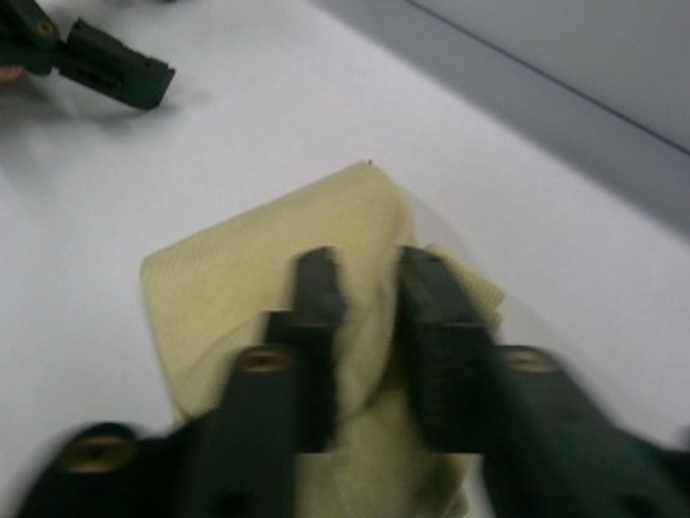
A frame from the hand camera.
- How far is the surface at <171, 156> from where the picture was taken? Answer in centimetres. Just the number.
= 18.9
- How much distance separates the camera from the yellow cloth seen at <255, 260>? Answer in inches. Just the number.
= 6.2
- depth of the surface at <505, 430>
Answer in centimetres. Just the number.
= 6.7
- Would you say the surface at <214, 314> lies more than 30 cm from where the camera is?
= no
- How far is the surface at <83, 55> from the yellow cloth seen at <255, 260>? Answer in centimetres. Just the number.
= 10.5
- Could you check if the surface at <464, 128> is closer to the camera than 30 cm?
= yes
